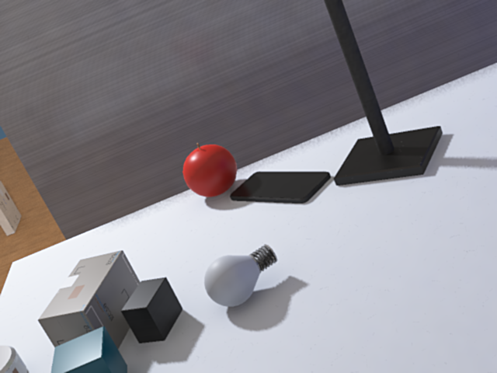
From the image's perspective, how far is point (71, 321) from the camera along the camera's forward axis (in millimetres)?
902

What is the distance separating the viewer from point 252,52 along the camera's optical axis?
1511mm

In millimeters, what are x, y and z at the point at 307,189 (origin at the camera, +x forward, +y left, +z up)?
(1086, -81, -4)

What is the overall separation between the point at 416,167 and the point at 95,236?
523 millimetres

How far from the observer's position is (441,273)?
81.8 cm

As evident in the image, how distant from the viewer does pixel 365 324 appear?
0.793 meters

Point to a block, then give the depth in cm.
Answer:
(152, 310), 89.9 cm

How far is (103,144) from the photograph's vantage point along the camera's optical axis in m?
1.558

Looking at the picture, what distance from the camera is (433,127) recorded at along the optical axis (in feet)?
3.561

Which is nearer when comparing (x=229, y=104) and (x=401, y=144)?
(x=401, y=144)

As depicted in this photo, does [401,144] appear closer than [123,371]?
No

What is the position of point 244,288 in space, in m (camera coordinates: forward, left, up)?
(0.888, 0.005, -0.114)

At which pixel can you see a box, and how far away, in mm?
[92, 299], 907 mm

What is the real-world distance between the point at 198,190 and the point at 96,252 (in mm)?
181

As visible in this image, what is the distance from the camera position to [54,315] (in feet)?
2.970

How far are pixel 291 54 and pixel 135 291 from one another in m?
0.729

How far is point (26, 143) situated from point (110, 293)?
2.257ft

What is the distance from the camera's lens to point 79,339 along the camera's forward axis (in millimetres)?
864

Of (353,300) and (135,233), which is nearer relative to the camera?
(353,300)
